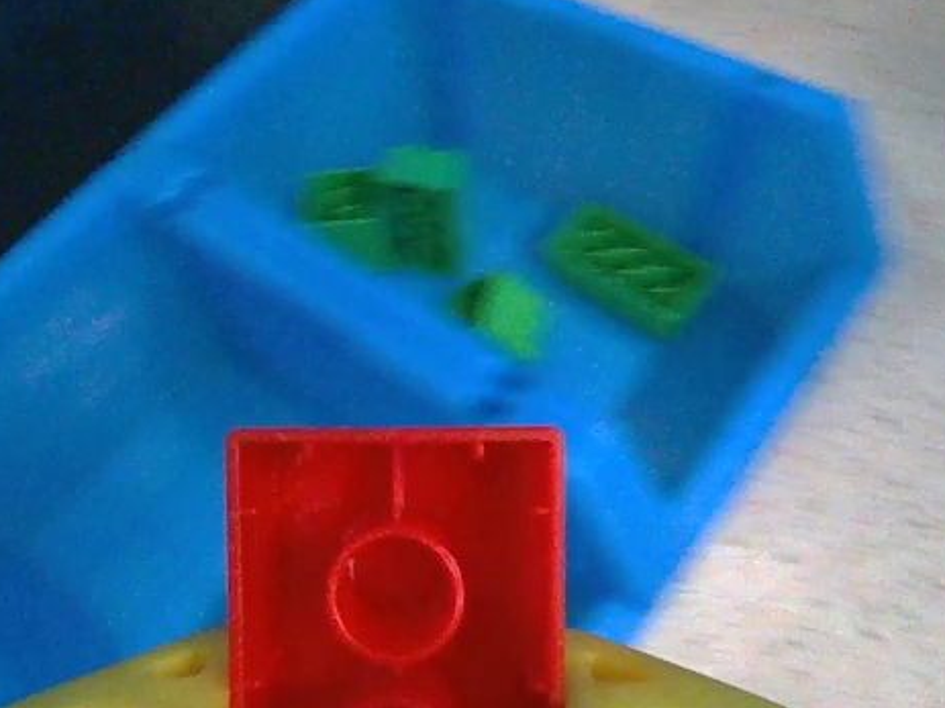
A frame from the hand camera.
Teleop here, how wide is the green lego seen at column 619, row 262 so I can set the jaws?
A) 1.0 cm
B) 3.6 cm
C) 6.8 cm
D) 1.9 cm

B

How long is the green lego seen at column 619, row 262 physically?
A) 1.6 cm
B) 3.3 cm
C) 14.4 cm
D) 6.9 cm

D

